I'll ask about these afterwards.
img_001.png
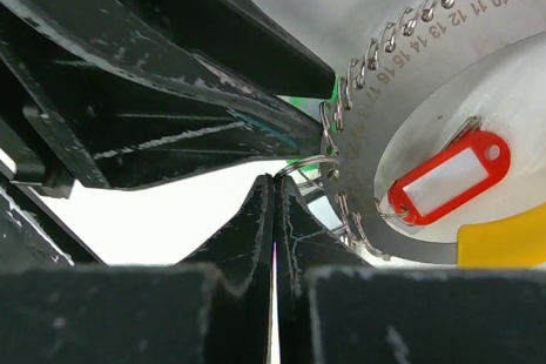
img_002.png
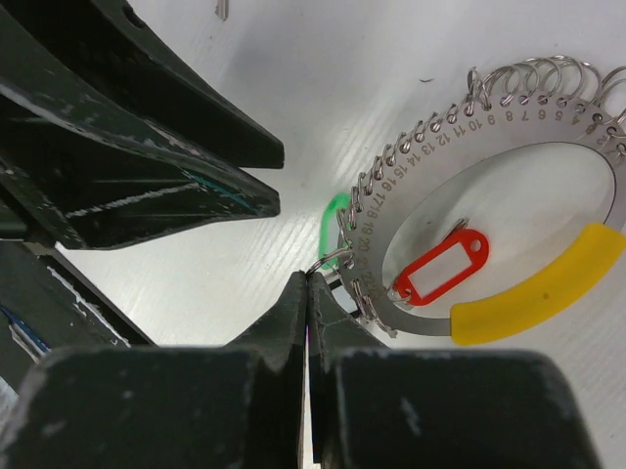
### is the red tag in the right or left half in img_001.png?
right

